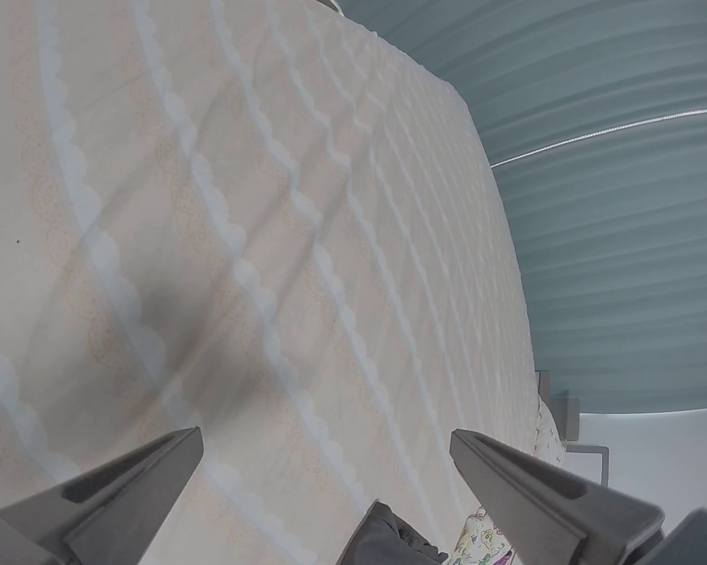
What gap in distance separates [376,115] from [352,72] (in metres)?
0.071

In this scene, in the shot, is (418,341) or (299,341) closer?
(299,341)

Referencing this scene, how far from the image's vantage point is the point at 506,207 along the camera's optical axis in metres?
1.324

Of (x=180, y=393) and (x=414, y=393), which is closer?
(x=180, y=393)

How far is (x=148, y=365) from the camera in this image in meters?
0.115

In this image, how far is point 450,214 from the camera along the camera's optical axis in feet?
1.603

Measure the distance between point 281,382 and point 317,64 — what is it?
1.138 ft

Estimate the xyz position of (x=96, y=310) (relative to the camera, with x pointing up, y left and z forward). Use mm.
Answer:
(-12, 127, 99)

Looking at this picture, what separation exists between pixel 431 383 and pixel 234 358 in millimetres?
270

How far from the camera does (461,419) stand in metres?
0.410

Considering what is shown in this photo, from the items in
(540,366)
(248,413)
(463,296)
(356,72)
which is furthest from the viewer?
(540,366)

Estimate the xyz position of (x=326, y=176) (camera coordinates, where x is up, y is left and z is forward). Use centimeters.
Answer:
(10.0, 2.4, 24.8)

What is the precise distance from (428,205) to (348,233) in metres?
0.216

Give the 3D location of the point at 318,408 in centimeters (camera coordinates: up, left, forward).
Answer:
(-9.8, 2.6, 19.7)

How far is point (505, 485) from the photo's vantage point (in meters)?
0.057

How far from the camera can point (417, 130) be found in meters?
0.461

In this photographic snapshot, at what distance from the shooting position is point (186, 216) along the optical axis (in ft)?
0.475

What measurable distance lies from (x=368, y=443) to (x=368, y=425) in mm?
18

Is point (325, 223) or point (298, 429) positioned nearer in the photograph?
point (298, 429)

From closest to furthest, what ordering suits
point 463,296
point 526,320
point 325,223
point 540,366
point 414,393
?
point 325,223
point 414,393
point 463,296
point 526,320
point 540,366

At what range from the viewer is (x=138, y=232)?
0.400 ft

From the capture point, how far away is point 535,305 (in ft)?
4.700

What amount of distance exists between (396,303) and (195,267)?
8.32 inches
